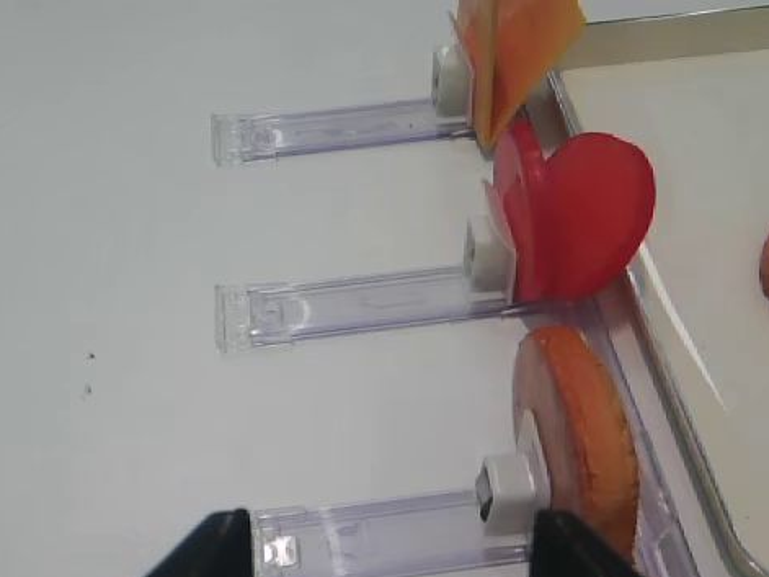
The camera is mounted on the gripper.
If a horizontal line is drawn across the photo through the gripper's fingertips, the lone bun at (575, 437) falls above it.
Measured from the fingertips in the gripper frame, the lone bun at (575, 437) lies 6.0 centimetres to the right, 4.6 centimetres down and 12.2 centimetres forward.
